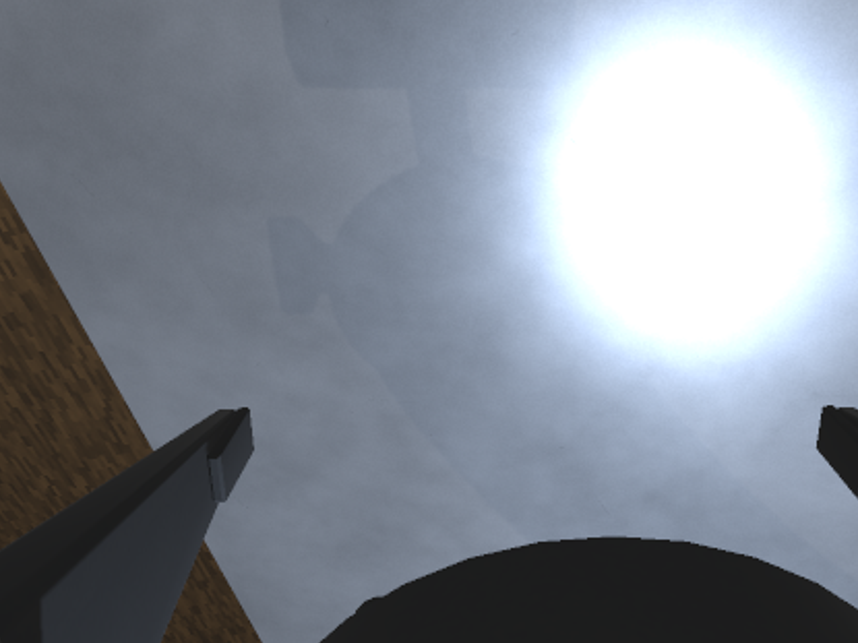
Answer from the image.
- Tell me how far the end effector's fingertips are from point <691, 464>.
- 21.7 centimetres
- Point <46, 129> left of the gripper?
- Yep
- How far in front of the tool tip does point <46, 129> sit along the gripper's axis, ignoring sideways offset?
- 15.6 centimetres
